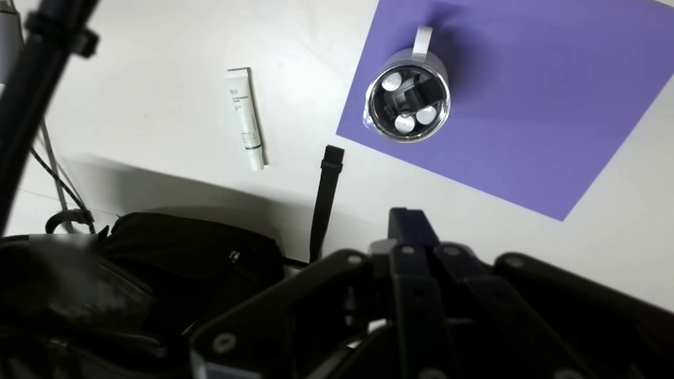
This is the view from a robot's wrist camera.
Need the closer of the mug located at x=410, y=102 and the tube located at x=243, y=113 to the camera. the mug
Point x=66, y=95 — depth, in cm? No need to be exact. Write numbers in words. sixty centimetres
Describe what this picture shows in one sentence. A dark robot gripper is seen above a pale surface with a small white tube, a black strap and bag, and a mug holding a few items on a purple sheet.
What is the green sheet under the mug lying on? The sheet is purple; it's on a pale surface.
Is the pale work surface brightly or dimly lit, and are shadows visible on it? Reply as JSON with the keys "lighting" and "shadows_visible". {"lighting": "bright", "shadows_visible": true}
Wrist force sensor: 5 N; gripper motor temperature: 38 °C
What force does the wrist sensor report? 5 N
